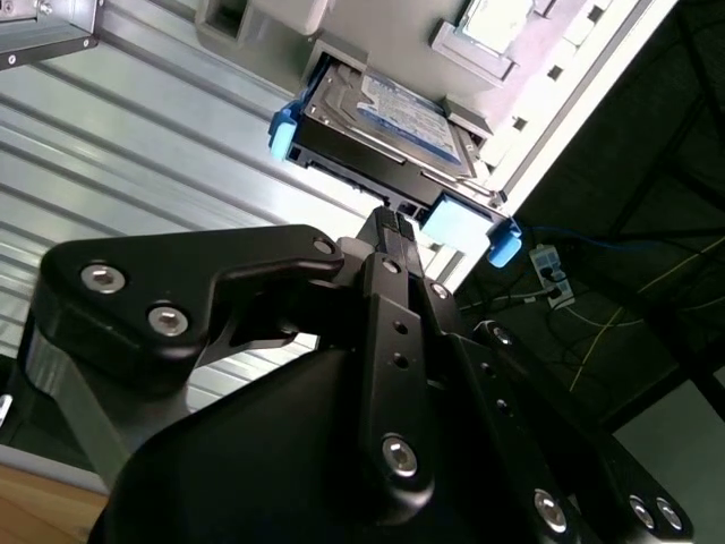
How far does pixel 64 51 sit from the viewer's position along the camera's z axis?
277 millimetres

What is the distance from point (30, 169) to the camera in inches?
14.43

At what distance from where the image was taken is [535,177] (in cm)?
35.2

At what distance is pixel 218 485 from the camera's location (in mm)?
57

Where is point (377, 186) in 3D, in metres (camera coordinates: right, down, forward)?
(0.007, -0.036, 0.196)

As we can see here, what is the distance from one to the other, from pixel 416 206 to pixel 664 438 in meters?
1.79

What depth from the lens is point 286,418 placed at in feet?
0.23

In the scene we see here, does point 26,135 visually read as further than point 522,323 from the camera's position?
No

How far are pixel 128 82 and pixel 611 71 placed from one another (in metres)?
0.34

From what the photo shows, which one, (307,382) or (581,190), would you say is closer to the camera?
(307,382)

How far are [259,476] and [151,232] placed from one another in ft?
1.25

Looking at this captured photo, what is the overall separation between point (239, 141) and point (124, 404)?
0.31 m

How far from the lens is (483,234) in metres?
0.20

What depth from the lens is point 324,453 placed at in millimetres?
68

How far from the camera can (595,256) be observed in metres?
1.31

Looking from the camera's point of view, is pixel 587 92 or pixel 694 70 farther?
pixel 694 70

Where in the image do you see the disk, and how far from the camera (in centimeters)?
(386, 119), 22.2 centimeters

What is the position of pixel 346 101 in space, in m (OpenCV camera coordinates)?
(-0.007, -0.080, 0.213)
